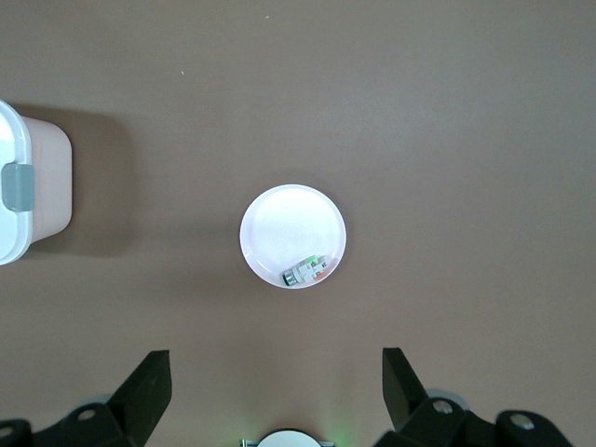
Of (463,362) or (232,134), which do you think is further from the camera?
(463,362)

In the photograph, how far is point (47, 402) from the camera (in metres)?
0.719

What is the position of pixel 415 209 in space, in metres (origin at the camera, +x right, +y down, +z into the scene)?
(0.201, -0.026, 0.626)

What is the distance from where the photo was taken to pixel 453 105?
594mm

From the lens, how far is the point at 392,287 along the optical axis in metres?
0.650

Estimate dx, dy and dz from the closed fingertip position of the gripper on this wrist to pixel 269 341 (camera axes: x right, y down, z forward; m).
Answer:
(-0.047, 0.159, 0.514)

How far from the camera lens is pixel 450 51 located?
580mm

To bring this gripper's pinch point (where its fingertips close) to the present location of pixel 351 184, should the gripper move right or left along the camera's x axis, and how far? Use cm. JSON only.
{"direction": "right", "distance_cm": 10.0}

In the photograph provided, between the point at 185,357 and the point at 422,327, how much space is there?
1.477 ft

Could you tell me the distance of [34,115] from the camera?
2.051ft

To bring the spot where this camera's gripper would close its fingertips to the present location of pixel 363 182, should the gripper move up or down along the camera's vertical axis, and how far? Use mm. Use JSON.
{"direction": "up", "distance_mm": 134}

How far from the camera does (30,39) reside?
1.985 feet

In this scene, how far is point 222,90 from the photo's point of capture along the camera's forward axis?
0.606m

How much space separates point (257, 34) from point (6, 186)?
1.420ft

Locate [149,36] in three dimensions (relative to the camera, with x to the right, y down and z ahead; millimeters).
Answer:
(-251, -314, 596)

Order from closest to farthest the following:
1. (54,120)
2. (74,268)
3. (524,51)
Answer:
(524,51) < (54,120) < (74,268)

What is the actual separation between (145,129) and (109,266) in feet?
0.858

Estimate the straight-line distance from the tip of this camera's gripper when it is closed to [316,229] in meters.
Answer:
0.479

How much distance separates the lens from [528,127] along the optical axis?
0.595m

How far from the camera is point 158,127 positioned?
0.621 m

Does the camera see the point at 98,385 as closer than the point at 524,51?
No

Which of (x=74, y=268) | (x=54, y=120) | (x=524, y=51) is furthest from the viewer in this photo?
(x=74, y=268)

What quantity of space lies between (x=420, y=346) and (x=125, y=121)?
667 millimetres

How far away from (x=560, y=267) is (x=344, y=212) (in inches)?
15.56

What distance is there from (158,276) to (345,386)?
1.340 ft

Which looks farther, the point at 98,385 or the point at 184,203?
the point at 98,385

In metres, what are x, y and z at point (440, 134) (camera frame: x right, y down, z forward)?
(0.237, -0.152, 0.603)
